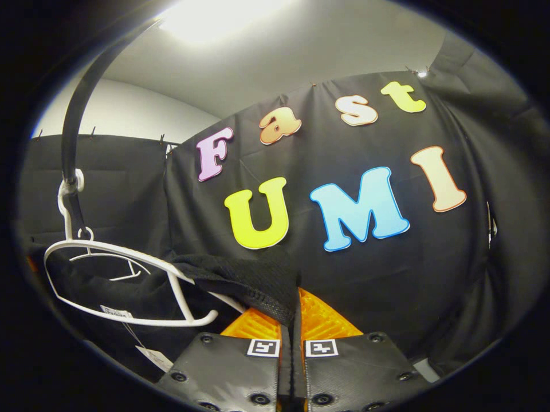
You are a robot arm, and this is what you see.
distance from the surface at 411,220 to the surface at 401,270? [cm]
22.0

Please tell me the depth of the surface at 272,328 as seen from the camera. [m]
0.081

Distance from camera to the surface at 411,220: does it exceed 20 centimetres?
yes

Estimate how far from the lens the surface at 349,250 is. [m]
0.618

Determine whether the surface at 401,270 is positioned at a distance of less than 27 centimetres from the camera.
no

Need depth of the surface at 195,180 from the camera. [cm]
104.9

